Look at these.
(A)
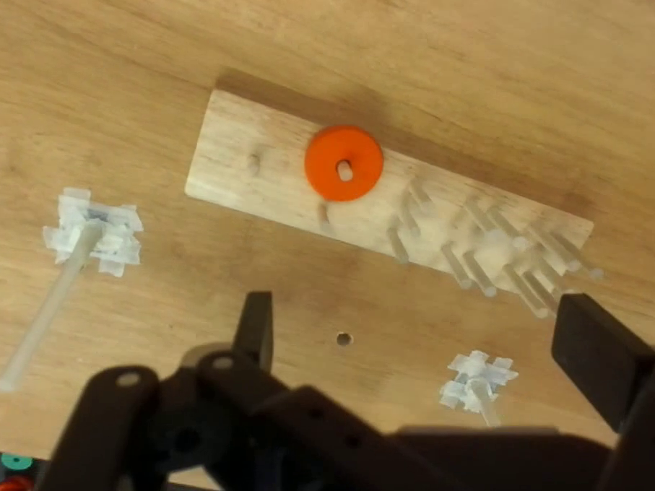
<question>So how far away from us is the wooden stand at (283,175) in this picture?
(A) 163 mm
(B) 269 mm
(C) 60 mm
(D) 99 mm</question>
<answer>B</answer>
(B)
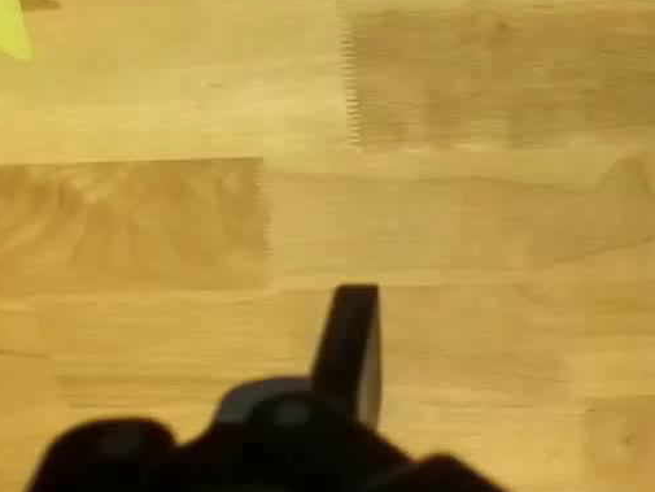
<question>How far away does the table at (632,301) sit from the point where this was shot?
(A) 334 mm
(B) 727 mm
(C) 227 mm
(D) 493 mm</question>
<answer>D</answer>
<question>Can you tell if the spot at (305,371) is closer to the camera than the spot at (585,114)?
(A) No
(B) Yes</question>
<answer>A</answer>
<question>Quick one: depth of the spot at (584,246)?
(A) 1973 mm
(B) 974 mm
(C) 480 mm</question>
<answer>C</answer>
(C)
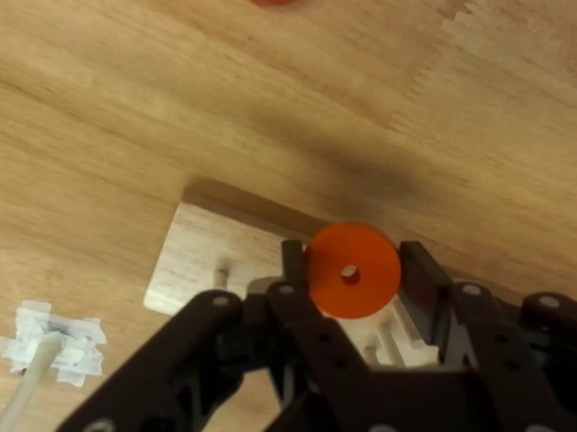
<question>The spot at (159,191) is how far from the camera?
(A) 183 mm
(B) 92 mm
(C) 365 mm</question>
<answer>A</answer>
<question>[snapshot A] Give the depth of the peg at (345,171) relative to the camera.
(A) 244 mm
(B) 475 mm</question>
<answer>A</answer>
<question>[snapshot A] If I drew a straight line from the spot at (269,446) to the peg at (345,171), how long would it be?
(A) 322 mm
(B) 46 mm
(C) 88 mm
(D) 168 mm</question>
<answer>D</answer>
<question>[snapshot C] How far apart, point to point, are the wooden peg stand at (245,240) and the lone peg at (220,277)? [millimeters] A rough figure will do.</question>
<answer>21 mm</answer>
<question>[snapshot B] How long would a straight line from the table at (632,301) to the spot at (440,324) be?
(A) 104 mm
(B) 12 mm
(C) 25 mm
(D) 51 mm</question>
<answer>A</answer>
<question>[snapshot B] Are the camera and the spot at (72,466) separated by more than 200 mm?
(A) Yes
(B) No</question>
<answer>B</answer>
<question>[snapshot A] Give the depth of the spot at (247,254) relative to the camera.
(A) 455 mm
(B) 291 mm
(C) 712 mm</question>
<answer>B</answer>
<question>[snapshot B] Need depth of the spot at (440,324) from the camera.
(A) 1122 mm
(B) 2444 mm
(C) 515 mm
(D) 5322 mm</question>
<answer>C</answer>
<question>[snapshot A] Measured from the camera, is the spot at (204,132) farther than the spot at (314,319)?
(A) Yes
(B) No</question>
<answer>B</answer>
